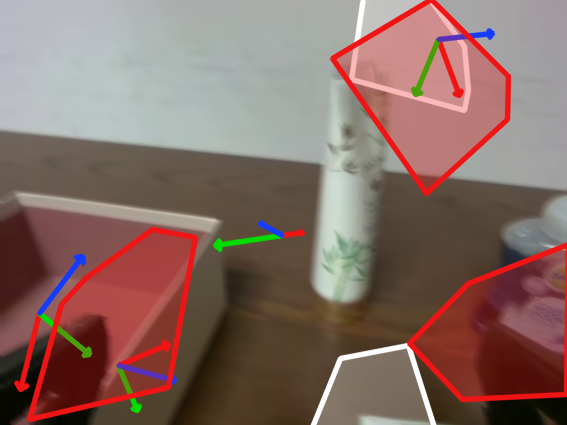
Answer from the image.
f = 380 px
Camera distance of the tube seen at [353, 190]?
26.5 cm
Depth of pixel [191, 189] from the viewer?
54.4 cm
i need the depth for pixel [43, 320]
32.9 cm
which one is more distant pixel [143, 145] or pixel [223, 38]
pixel [143, 145]
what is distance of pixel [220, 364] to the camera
29.3 cm
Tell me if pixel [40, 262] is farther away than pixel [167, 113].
nope
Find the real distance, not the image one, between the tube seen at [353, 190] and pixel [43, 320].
28.4 cm
